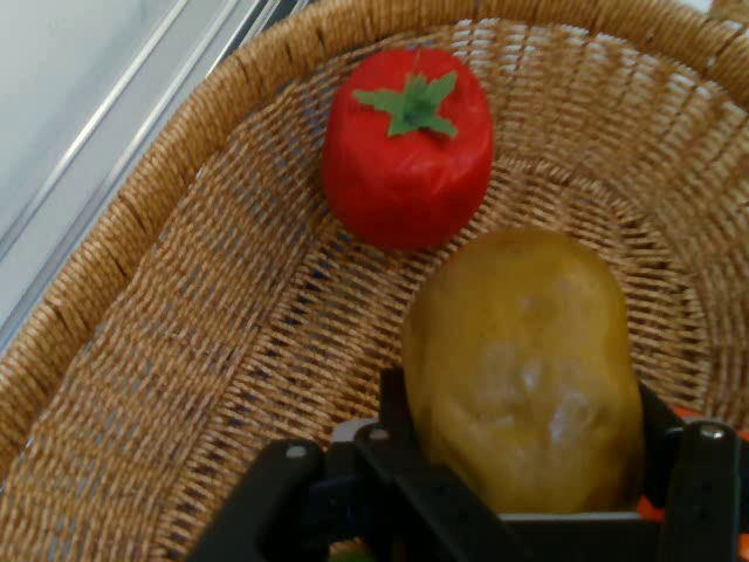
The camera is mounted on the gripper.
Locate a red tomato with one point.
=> (x=404, y=153)
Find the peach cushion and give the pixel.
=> I can't spot any peach cushion.
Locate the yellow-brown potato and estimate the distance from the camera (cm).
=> (x=527, y=364), 14.1 centimetres
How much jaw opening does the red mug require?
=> I don't see any red mug in this image.
